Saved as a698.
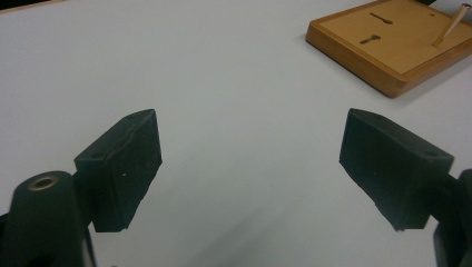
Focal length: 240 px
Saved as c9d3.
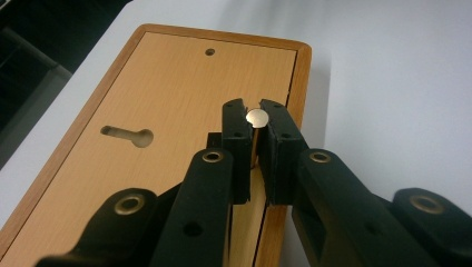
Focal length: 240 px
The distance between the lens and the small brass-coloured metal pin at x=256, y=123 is 3.6 inches.
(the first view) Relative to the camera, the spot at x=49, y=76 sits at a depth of 8.8 inches.
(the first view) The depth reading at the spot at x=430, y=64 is 9.0 inches.
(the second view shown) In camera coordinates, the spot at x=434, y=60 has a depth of 5.1 inches.
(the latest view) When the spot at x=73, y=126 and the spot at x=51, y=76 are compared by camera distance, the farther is the spot at x=51, y=76.
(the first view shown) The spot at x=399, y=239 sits 5.6 inches from the camera.
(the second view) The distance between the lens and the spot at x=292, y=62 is 5.7 inches.
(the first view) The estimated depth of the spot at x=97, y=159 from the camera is 2.6 inches.
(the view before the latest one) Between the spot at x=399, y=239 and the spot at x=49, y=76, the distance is 12.1 inches.
